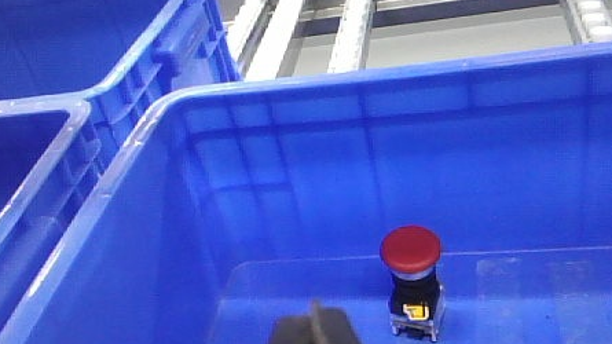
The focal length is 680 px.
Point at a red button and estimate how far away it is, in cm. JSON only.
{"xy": [410, 248], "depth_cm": 42.9}
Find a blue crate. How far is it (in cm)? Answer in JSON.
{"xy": [572, 172], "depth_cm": 45.7}
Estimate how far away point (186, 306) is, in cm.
47.0
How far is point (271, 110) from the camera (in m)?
0.465
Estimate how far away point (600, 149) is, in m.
0.443
